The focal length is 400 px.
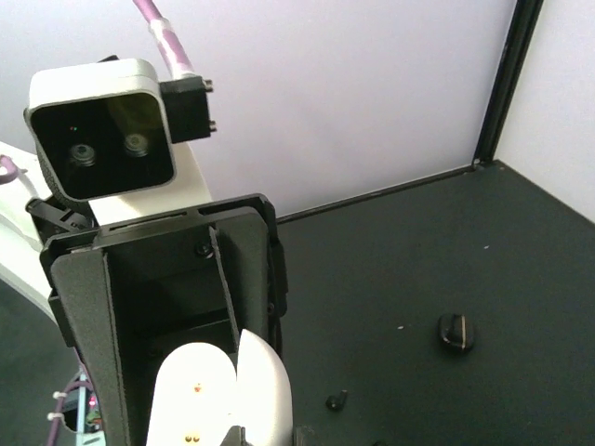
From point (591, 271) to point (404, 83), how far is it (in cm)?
41.9

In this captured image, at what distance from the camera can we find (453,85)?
2.556 feet

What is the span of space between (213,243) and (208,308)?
0.03 meters

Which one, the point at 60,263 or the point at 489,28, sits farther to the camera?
the point at 489,28

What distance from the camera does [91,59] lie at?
538 millimetres

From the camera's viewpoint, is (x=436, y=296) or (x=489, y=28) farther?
(x=489, y=28)

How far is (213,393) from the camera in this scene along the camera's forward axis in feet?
0.39

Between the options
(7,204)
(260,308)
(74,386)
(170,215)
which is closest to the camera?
(260,308)

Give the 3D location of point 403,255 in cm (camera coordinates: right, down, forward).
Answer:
(17.1, 5.4, 67.3)

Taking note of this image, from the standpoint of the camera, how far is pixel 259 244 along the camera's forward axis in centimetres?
15.1

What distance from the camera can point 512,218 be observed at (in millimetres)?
733

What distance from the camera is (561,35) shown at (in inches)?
27.34

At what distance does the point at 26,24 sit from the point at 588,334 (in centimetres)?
83.3

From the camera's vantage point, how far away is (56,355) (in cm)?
54.2

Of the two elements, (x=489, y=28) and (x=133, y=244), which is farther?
(x=489, y=28)

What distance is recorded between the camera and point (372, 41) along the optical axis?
2.174 feet

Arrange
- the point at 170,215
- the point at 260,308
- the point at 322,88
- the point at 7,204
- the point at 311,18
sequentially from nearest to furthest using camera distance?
the point at 260,308
the point at 170,215
the point at 7,204
the point at 311,18
the point at 322,88

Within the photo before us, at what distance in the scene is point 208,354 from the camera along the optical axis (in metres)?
0.13

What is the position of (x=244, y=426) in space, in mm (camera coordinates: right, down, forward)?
(-14, 54, 105)

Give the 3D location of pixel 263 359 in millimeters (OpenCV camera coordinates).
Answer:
(-10, 39, 116)

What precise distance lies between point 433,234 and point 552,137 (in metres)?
0.29

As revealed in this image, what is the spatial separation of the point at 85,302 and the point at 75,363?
0.49m

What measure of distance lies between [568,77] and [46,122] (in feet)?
2.67
